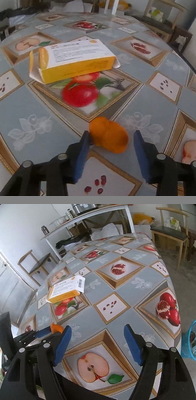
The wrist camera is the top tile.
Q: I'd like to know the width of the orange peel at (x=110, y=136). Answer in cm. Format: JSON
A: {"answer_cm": 2.9}
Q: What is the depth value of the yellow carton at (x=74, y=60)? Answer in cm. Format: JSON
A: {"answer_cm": 15.9}
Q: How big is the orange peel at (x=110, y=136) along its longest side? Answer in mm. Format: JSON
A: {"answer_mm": 43}
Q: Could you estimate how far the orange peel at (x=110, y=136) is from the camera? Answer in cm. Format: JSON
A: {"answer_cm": 11.4}
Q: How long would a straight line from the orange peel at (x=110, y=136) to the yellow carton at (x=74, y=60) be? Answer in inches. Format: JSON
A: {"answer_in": 4.5}
